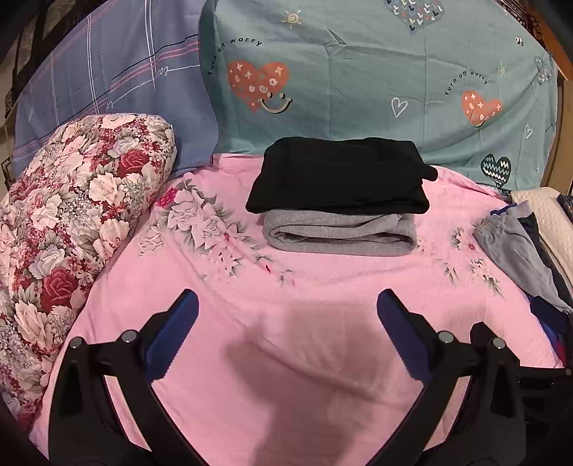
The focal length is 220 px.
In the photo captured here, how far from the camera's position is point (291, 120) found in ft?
1.60

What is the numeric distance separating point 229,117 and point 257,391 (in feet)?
1.91

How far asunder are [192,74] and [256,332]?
0.51 m

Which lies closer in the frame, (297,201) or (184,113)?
(297,201)

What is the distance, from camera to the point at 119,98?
418mm

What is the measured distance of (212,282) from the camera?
28.4 centimetres

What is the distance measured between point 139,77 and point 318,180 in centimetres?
58.3

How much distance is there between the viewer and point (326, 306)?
0.26 m

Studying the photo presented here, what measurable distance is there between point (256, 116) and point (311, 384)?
1.807 feet

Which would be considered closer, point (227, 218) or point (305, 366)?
point (305, 366)

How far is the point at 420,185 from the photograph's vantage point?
0.909 ft

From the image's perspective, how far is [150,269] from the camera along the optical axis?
0.962 ft

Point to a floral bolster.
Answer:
(72,215)

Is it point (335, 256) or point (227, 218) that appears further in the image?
point (227, 218)

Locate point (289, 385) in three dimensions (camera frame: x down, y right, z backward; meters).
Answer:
(0.162, 0.003, -0.184)

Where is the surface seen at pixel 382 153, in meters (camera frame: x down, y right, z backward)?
(-0.118, 0.154, -0.315)

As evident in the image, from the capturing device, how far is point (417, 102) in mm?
391

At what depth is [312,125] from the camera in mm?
488
